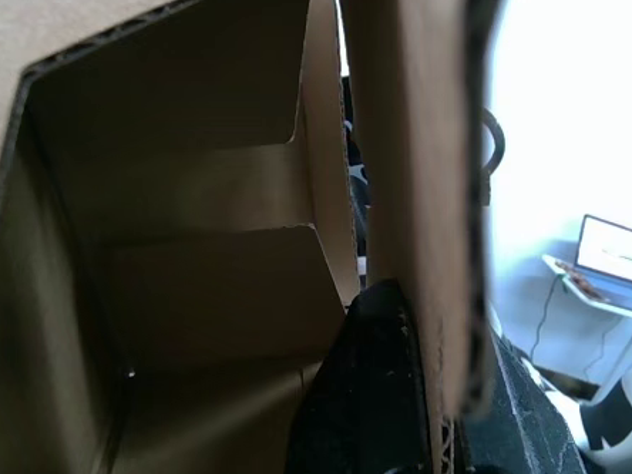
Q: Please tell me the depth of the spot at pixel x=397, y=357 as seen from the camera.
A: approx. 7.0 cm
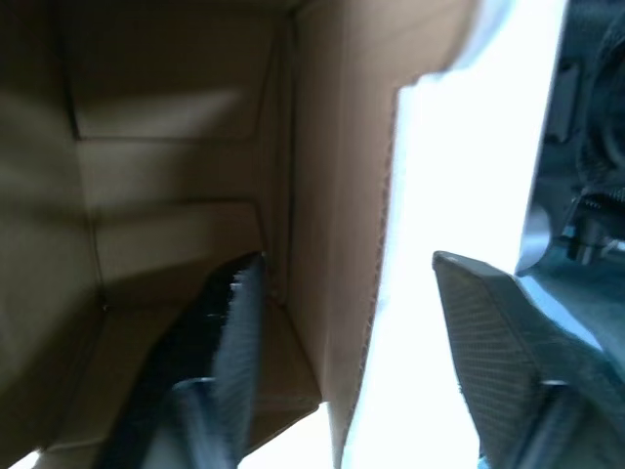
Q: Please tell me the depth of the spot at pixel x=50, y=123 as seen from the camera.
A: approx. 12.2 cm
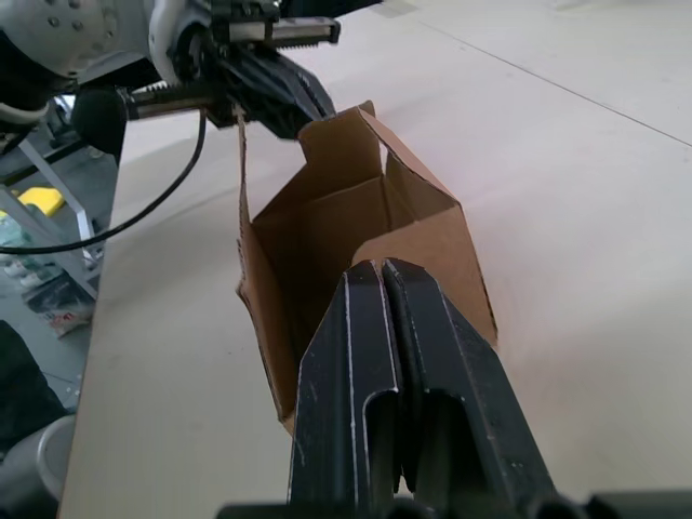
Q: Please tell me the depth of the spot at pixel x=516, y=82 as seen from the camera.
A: approx. 35.5 cm
